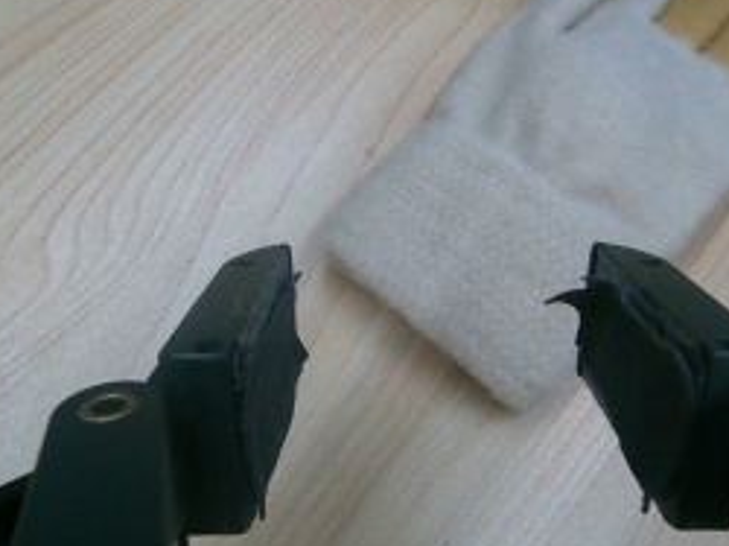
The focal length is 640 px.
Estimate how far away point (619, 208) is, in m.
0.171
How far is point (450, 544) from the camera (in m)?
0.153
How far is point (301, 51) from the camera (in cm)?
20.3
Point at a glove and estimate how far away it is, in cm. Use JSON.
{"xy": [587, 138], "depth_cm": 17.1}
